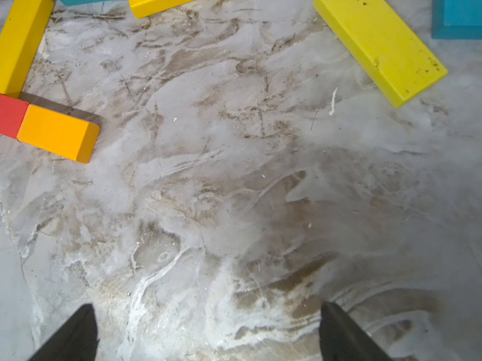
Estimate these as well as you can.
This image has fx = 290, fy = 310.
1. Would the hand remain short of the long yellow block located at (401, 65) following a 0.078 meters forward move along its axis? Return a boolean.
True
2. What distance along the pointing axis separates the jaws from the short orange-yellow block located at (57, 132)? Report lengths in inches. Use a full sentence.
In the pointing direction, the distance still to close between the jaws and the short orange-yellow block located at (57, 132) is 5.5 inches.
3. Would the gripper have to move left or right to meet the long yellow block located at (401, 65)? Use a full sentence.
Relative to the end effector, the long yellow block located at (401, 65) falls on the right.
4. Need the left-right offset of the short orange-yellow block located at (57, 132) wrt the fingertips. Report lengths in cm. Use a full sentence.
With respect to the gripper tips, the lateral displacement of the short orange-yellow block located at (57, 132) is 11.8 centimeters left.
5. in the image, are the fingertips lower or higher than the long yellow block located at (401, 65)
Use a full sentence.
The fingertips are lower in the image.
